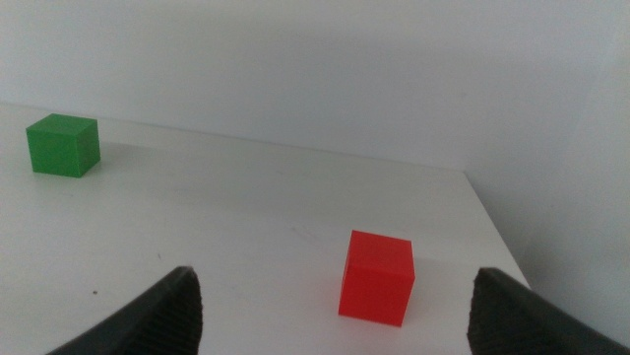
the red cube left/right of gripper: right
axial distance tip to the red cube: 7in
